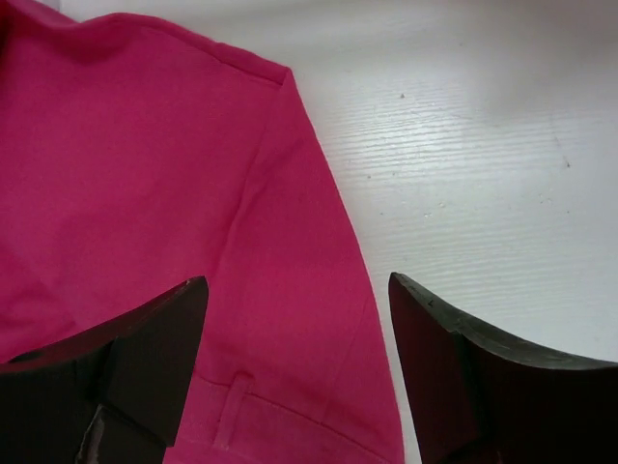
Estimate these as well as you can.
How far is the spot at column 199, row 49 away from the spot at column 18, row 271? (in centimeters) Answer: about 23.1 centimeters
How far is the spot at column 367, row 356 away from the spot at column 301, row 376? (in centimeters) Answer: about 5.1 centimeters
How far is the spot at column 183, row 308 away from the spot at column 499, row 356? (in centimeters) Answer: about 9.2 centimeters
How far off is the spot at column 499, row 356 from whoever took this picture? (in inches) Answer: about 2.8 inches
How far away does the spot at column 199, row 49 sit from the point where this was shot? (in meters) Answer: about 0.300 meters
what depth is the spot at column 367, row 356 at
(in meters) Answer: about 0.270 meters
